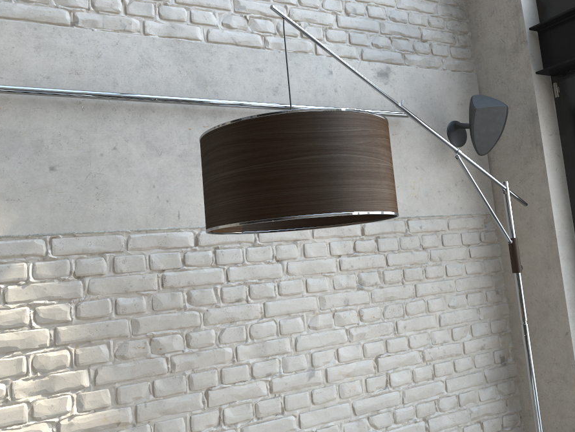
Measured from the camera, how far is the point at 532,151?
9.56 feet

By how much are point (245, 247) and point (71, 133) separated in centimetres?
82

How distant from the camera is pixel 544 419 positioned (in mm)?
2937

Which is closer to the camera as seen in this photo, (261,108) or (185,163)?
(185,163)

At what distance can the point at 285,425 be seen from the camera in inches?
93.2

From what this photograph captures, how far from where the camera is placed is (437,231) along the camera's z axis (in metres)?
2.91

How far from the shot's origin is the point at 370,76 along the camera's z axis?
9.20ft

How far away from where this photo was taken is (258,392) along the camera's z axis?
2323 millimetres

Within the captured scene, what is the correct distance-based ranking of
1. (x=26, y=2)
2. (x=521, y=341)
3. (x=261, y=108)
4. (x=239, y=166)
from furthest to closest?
(x=521, y=341) → (x=261, y=108) → (x=26, y=2) → (x=239, y=166)

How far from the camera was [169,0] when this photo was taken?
7.62 feet

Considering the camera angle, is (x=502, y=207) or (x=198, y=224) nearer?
(x=198, y=224)

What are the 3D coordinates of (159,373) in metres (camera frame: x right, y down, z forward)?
(-0.48, 0.58, 2.14)

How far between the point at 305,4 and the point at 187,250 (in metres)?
1.30

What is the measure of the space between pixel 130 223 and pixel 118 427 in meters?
0.73

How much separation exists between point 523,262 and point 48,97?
2384 mm

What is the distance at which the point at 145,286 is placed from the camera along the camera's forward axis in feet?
7.03

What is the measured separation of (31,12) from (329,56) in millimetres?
1325

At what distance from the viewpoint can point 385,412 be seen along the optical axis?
2.63 meters

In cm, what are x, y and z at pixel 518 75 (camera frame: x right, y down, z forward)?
(119, -72, 296)

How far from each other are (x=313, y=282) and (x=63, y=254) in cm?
104

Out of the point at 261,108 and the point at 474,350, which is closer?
the point at 261,108

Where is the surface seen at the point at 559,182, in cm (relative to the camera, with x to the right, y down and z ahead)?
(135, -17, 289)

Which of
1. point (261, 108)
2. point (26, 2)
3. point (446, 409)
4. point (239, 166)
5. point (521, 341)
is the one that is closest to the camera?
point (239, 166)
